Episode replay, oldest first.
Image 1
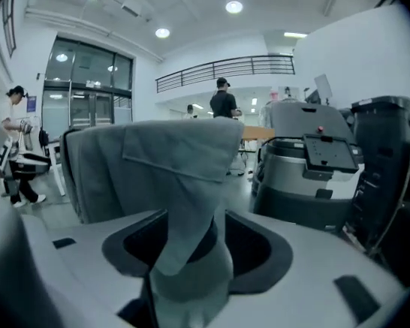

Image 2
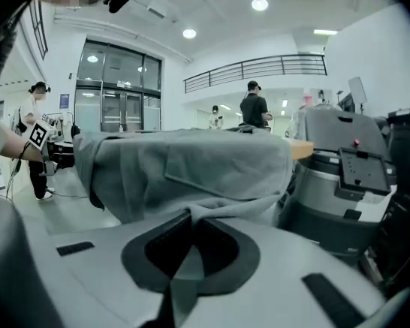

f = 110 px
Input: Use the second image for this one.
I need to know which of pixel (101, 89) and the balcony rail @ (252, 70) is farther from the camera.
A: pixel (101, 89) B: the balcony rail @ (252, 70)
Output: B
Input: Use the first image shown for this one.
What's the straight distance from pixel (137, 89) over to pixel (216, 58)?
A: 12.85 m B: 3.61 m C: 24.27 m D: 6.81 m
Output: B
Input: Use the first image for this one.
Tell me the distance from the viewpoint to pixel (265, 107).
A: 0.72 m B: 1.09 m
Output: B
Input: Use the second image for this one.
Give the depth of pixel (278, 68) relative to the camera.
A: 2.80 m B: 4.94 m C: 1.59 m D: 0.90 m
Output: A
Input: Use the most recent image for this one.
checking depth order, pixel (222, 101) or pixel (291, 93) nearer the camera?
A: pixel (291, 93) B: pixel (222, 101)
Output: A
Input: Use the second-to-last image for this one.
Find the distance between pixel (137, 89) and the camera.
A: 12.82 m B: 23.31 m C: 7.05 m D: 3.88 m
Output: D
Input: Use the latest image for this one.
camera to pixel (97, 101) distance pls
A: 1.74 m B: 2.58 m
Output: B
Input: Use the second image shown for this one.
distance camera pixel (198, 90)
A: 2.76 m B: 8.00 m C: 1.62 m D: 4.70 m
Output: D
